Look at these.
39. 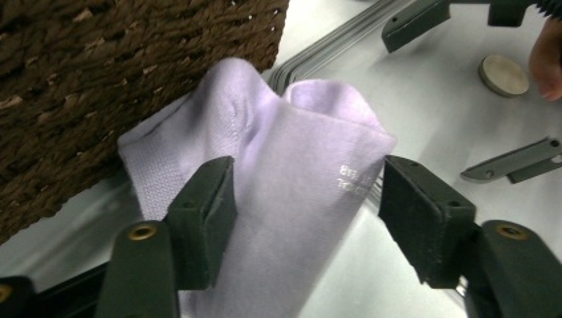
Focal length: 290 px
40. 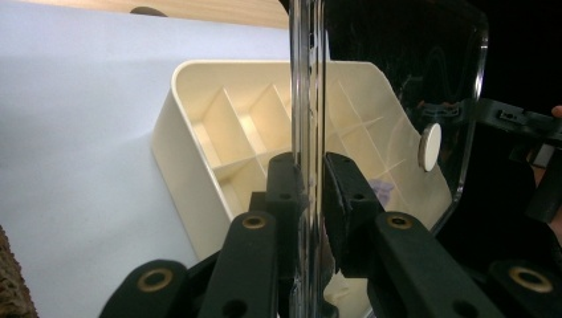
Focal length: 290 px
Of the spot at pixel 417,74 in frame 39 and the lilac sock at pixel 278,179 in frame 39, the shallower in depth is the lilac sock at pixel 278,179 in frame 39.
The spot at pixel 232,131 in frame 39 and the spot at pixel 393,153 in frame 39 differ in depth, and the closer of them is the spot at pixel 232,131 in frame 39.
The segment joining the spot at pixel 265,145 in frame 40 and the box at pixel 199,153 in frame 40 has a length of 13 centimeters.
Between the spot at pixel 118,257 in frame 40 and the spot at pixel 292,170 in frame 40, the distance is 15 centimeters.
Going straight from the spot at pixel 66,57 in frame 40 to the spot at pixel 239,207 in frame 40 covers 17 centimeters.
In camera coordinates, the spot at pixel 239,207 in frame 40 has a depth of 25 centimeters.
